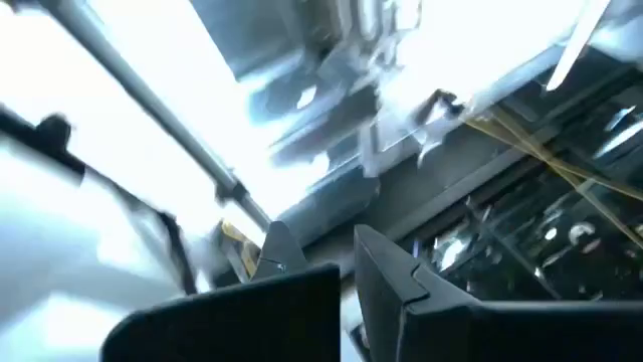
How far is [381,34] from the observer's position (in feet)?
6.434

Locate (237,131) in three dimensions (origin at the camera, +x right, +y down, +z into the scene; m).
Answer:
(-0.556, -0.314, 2.017)

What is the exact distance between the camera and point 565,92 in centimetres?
305.9

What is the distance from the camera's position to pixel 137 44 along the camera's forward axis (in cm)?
140.9

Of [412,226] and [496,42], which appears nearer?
[496,42]

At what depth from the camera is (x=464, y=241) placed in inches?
121.87

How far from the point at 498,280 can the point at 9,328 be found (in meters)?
3.299

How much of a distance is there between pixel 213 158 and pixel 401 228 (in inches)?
74.10

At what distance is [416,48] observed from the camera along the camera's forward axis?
7.101 ft

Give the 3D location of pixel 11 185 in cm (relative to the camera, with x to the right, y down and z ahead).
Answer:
(-89.4, 1.0, 91.2)

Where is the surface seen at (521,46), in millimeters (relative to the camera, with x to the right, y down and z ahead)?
(1569, -1089, 2600)

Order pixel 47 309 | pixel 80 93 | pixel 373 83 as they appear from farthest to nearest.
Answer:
1. pixel 373 83
2. pixel 80 93
3. pixel 47 309

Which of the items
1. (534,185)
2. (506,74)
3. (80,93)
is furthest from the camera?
(534,185)

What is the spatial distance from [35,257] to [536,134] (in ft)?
11.732

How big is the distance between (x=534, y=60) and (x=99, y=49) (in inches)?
124.70

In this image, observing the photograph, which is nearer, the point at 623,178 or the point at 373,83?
the point at 373,83

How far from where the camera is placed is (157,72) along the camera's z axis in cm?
154.1

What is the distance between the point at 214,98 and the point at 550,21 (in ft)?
8.439

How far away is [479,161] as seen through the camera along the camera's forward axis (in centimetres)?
313.3

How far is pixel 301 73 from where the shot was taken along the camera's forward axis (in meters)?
1.946

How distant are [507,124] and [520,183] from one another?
57.9 cm

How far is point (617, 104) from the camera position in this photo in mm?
2982

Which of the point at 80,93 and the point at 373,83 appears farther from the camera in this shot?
the point at 373,83
